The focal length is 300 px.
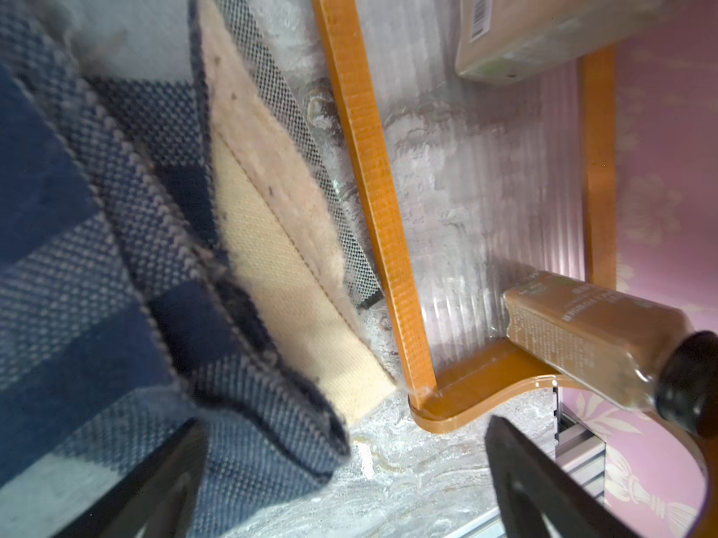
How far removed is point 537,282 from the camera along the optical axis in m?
0.22

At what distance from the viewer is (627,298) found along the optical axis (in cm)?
17.7

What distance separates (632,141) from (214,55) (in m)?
0.30

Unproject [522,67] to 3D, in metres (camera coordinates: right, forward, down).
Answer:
(0.085, 0.162, -0.099)

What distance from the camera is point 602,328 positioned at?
0.17 m

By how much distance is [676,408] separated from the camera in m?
0.14

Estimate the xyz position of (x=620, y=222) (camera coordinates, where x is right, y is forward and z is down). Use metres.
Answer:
(0.221, 0.269, -0.037)

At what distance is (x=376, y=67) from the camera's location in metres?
0.18

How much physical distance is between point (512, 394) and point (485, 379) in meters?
0.02

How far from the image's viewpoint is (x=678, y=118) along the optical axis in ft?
0.71

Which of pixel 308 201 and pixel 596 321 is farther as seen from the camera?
pixel 596 321

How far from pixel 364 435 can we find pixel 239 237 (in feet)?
0.62

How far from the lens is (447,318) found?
235 millimetres

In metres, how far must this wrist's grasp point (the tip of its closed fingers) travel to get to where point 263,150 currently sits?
0.10

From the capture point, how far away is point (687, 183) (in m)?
0.22

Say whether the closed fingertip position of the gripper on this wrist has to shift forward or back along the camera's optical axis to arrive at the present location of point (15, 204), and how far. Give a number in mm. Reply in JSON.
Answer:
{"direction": "back", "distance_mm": 25}

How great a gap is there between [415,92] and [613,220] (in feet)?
0.64

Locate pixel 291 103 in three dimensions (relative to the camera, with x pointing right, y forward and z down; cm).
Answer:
(-3.3, 14.4, -7.5)

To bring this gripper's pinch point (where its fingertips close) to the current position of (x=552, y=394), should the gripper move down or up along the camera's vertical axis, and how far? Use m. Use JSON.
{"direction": "down", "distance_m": 0.063}

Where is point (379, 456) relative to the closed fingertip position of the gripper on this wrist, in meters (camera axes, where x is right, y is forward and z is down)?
(0.021, 0.152, 0.092)

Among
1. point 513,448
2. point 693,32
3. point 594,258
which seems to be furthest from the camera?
point 594,258

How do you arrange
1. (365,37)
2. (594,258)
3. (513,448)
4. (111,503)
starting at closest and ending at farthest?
(111,503) → (513,448) → (365,37) → (594,258)

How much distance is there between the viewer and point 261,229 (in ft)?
0.36

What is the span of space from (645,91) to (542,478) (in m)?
0.28

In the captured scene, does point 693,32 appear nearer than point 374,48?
No

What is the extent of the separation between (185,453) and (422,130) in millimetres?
195

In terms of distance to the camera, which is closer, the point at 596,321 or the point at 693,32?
the point at 596,321
